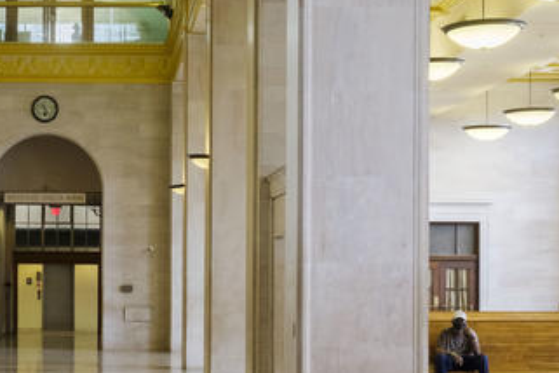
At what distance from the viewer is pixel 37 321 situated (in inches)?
1196

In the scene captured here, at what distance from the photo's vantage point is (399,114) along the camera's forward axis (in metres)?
8.06

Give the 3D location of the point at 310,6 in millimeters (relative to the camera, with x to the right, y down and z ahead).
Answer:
(199, -1162, 8061)

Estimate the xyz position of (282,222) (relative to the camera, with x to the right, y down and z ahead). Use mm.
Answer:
(25, 277, 9679)

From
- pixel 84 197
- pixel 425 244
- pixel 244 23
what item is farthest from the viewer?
pixel 84 197

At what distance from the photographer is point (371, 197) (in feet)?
26.3

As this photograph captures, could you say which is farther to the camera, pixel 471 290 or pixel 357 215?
pixel 471 290

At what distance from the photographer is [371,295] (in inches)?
315

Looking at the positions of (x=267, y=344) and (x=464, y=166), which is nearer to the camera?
(x=267, y=344)

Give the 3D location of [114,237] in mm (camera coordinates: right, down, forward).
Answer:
(-3404, 1059, 25405)

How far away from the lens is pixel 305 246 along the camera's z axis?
7.94 metres

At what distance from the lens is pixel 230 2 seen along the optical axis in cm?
1517

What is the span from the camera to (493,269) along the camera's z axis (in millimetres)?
28650

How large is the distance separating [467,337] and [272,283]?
5.68 m

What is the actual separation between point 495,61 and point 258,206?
38.6ft

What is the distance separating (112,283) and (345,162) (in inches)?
698

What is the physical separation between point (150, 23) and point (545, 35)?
9.23 m

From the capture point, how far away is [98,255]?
2858 centimetres

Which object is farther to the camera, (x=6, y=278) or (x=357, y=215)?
(x=6, y=278)

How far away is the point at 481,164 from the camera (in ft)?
94.7

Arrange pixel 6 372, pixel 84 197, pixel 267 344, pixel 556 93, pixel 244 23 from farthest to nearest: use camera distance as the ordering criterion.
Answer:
pixel 84 197 → pixel 556 93 → pixel 6 372 → pixel 244 23 → pixel 267 344

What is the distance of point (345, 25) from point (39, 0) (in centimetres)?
1820

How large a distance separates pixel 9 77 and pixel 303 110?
18204 mm
